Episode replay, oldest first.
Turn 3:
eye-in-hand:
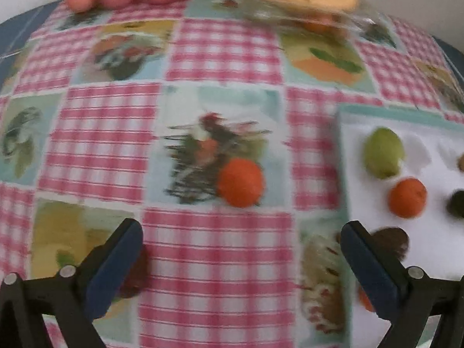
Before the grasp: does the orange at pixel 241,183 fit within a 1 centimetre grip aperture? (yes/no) no
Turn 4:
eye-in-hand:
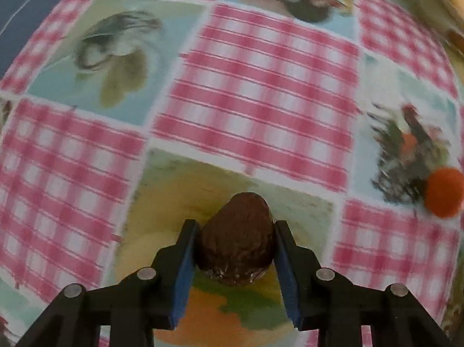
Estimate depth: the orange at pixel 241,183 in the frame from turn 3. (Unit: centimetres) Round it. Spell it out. sixteen centimetres
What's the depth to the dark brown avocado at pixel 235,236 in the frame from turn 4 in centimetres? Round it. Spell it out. ten centimetres
